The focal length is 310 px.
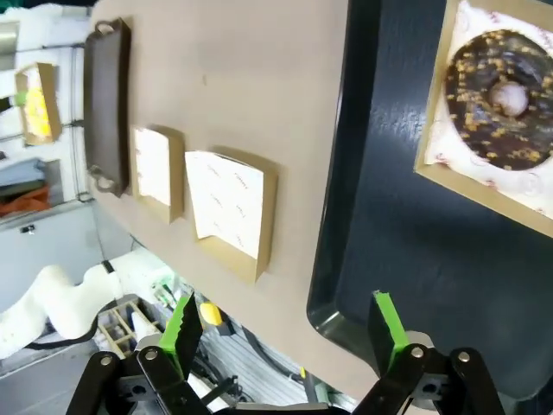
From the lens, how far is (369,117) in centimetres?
25.4

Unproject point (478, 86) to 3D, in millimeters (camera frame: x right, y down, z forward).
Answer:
(124, -80, 158)

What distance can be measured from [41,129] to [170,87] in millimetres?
233

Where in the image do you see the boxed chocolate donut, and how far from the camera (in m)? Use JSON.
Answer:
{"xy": [501, 100], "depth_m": 0.154}

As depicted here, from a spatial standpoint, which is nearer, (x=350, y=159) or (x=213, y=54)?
(x=350, y=159)

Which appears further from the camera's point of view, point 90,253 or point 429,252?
point 90,253

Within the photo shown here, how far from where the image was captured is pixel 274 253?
1.238 feet

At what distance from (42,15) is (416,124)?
3.937 meters

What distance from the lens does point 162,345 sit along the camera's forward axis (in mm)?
98

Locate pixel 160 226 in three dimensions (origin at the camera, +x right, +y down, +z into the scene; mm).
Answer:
(-226, 23, 560)

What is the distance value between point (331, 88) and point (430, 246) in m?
0.167

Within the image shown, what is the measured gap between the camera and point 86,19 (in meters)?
2.603

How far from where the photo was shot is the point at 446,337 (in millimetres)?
252

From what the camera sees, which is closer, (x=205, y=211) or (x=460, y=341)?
(x=460, y=341)

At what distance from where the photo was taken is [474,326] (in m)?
0.231

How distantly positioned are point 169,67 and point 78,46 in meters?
3.545

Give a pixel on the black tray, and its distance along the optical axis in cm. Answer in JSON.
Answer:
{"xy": [389, 216], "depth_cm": 26.5}

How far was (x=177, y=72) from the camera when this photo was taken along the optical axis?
415 millimetres

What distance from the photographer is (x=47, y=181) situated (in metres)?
2.988
